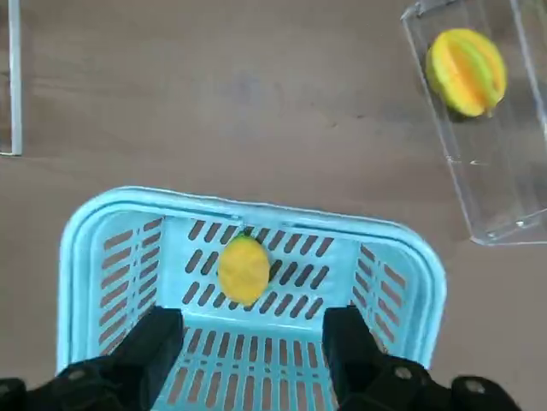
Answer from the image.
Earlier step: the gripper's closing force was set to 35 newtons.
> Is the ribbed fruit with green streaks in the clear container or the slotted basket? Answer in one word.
Container
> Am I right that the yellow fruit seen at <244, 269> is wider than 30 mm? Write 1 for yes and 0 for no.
1
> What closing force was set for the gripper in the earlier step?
The gripper's closing force was set to 35 newtons.
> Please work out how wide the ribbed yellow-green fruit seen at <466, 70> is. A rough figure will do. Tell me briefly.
Probably around 100 mm.
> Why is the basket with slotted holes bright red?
It isn't red; the basket with slotted holes is light blue.
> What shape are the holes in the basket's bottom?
They are narrow, elongated slots.
